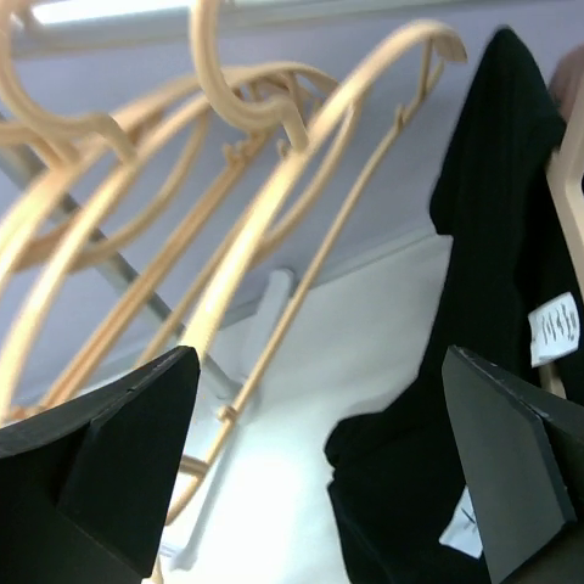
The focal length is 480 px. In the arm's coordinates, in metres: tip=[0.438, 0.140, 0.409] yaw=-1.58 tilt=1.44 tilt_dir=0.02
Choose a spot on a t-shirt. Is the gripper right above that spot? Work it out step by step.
T-shirt: pixel (399, 481)
Spot straight below the gripper: (394, 505)
Gap right in the image ≈ 0.006 m
Gap up in the image ≈ 0.019 m
Image right, in the arm's axes = (cos(yaw), sin(yaw)) = (cos(-1.58), sin(-1.58)) = (-0.009, -1.000)
Image up, in the arm's axes = (-sin(yaw), cos(yaw)) = (1.000, -0.009)
Move = gap right * image right + gap up * image up = 0.006 * (-0.009, -1.000) + 0.019 * (1.000, -0.009) = (0.019, -0.006) m
Goal = tip + move = (0.438, 0.140) + (0.019, -0.006) = (0.457, 0.134) m
Length of the move = sqrt(0.019^2 + (-0.006)^2) = 0.01992 m
Lined up (within 0.02 m)? 0.01992 < 0.02, so yes
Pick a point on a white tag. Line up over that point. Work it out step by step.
White tag: pixel (554, 321)
Spot straight below the gripper: (394, 505)
Gap right in the image ≈ 0.100 m
Gap up in the image ≈ 0.056 m
Image right, in the arm's axes = (cos(yaw), sin(yaw)) = (cos(-1.58), sin(-1.58)) = (-0.009, -1.000)
Image up, in the arm's axes = (-sin(yaw), cos(yaw)) = (1.000, -0.009)
Move = gap right * image right + gap up * image up = 0.100 * (-0.009, -1.000) + 0.056 * (1.000, -0.009) = (0.055, -0.101) m
Goal = tip + move = (0.438, 0.140) + (0.055, -0.101) = (0.493, 0.039) m
Length of the move = sqrt(0.055^2 + (-0.101)^2) = 0.115 m
Already lined up (within 0.02 m)? 0.115 >= 0.02, so no
